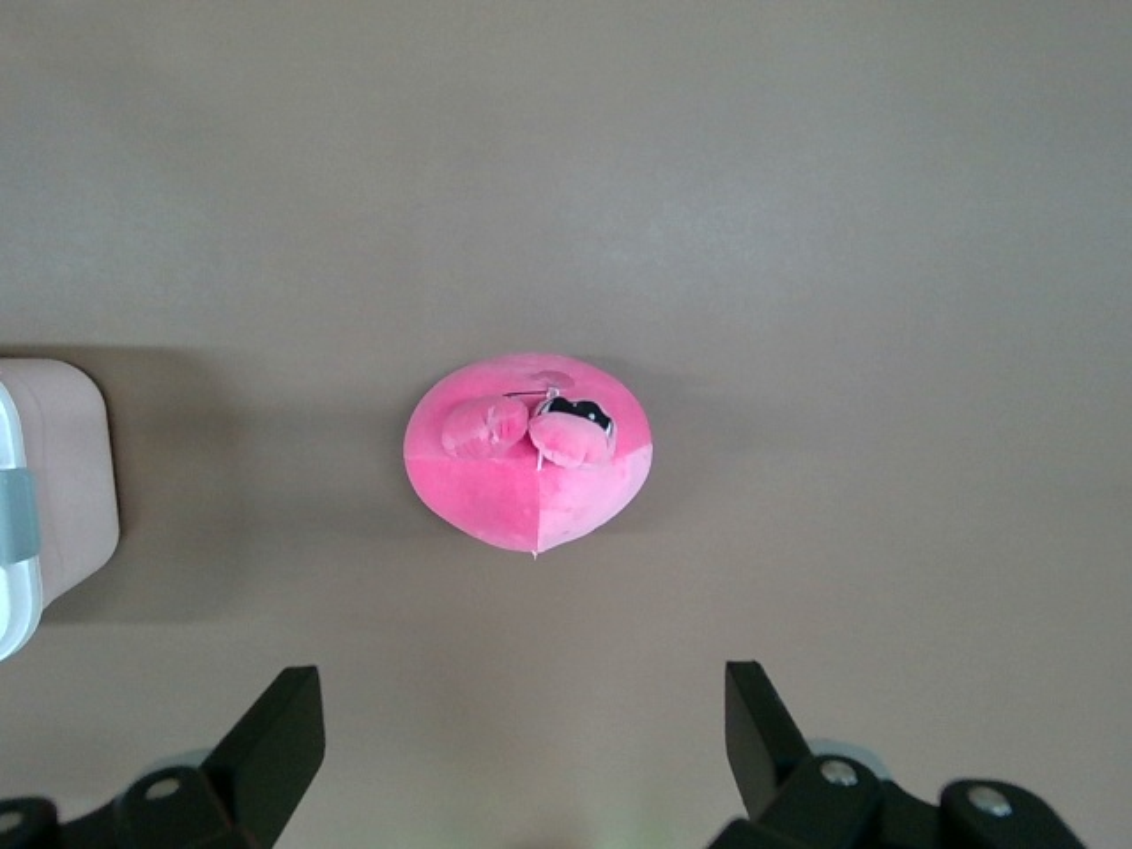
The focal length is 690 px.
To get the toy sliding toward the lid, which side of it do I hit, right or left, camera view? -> Right
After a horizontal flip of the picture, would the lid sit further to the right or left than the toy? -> Right
